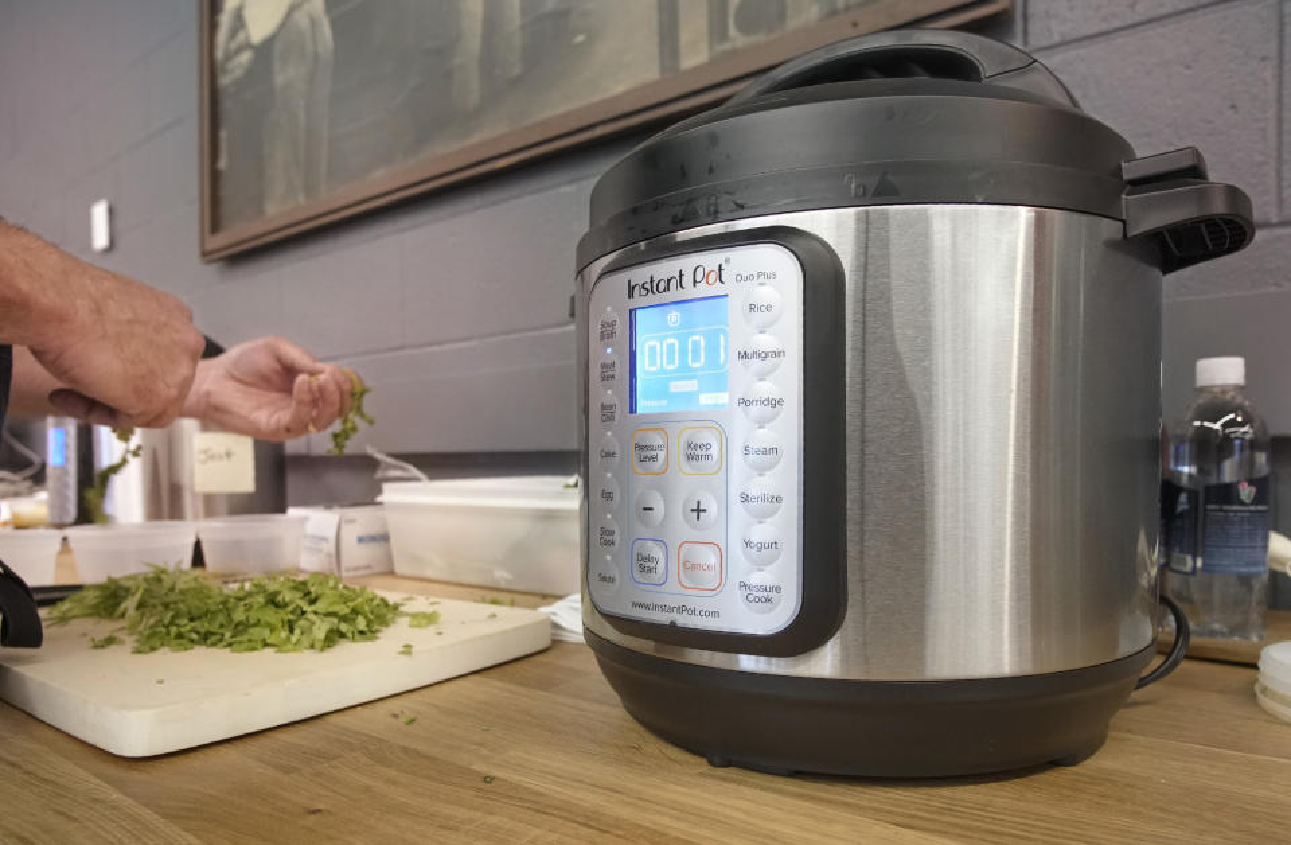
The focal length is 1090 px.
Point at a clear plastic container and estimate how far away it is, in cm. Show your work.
Location: (487, 532)
Endpoints: (386, 522), (577, 540)
Apparent span = sqrt((577 - 386)^2 + (540 - 522)^2) = 192 px
Physical span: about 17.1 cm
Distance from the camera = focal length * physical span / apparent span = 1090 * 17.1 / 192 = 97.1 cm
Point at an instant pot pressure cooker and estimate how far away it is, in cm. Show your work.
Location: (880, 413)
Endpoints: (815, 768), (950, 37)
Apparent span = sqrt((950 - 815)^2 + (768 - 37)^2) = 743 px
Physical span: about 32.7 cm
Distance from the camera = focal length * physical span / apparent span = 1090 * 32.7 / 743 = 48.0 cm
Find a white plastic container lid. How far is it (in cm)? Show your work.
Location: (487, 493)
Endpoints: (381, 493), (577, 493)
Apparent span = 577 - 381 = 196 px
Physical span: about 17.5 cm
Distance from the camera = focal length * physical span / apparent span = 1090 * 17.5 / 196 = 97.3 cm
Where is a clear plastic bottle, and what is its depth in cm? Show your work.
Location: (1219, 506)
Endpoints: (1219, 358), (1219, 635)
Apparent span = 635 - 358 = 277 px
Physical span: about 18.4 cm
Distance from the camera = focal length * physical span / apparent span = 1090 * 18.4 / 277 = 72.4 cm
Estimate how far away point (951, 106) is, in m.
0.47
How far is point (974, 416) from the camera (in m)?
0.47
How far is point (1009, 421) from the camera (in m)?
0.47
